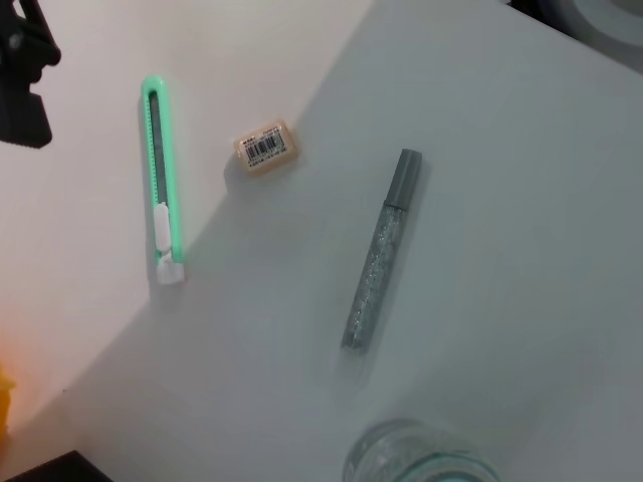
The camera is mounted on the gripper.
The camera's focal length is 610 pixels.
What's the distance from my viewpoint to point 611,159? No need to be exact.
Answer: 32 centimeters
Find the depth of point 244,178. No need to be exact.
Answer: 37 centimeters
Along the viewing direction, how far away is point 114,253? No need to be exact.
Answer: 38 centimeters
Using depth, how far is point 114,253 from point 552,61? No need to be exact.
Answer: 28 centimeters
the depth at point 280,339? No need to be exact.
Answer: 35 centimeters
How far off is point 552,61 from whoever took this picture? No need to be exact.
Answer: 33 centimeters
Need depth of point 209,46 from the camera. No need to be exact.
Answer: 38 centimeters
does the camera sit more than 70 centimeters from point 445,58
Yes or no?
Answer: no
